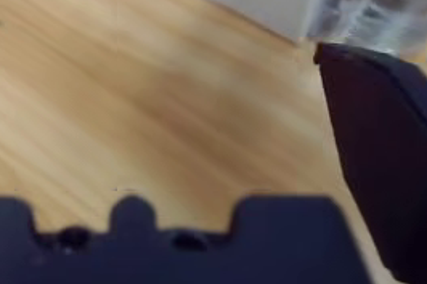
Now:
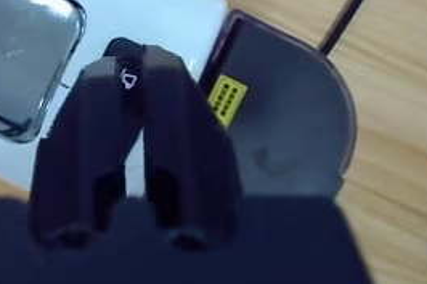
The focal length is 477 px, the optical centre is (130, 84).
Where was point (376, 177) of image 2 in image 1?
out of view
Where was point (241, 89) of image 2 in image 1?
out of view
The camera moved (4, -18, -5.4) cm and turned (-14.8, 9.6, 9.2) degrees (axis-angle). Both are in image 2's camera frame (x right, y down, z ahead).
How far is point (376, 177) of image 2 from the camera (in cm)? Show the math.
In image 1: out of view, so can't triangulate
Depth by eye ≈ 35.6 cm
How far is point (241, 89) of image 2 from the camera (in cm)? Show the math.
In image 1: out of view, so can't triangulate
Depth by eye ≈ 19.6 cm
